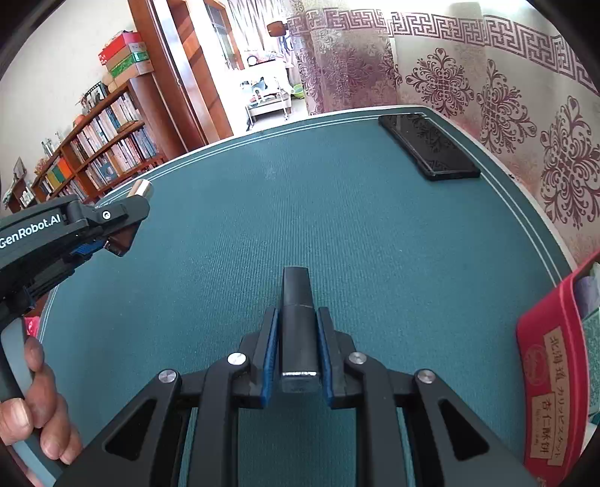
I'd like the distance from the camera to the black tube located at (298, 330). Use centimeters.
9.9 cm.
Let me know the depth of point (316, 74). Use centimeters.
Its depth is about 35.9 cm.
distance from camera to point (280, 80)? Use centimeters.
Around 246.7 cm.
